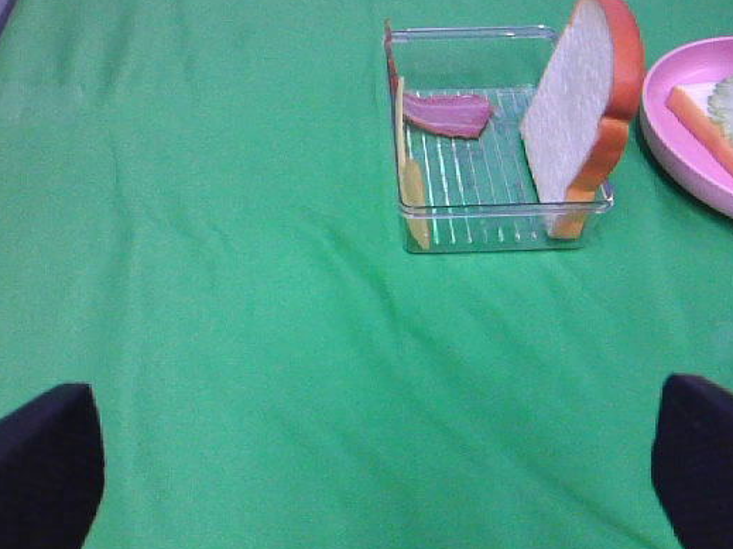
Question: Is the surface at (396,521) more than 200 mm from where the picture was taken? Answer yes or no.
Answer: Yes.

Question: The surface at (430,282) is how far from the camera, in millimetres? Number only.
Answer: 447

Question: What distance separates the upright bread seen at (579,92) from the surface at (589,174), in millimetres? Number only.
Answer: 51

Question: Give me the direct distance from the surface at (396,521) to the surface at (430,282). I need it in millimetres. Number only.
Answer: 151

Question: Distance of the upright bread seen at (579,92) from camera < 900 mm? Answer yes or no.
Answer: Yes.

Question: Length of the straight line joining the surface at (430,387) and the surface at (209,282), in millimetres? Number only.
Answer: 155

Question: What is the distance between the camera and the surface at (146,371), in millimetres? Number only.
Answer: 409

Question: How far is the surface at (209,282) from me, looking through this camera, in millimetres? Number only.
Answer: 447

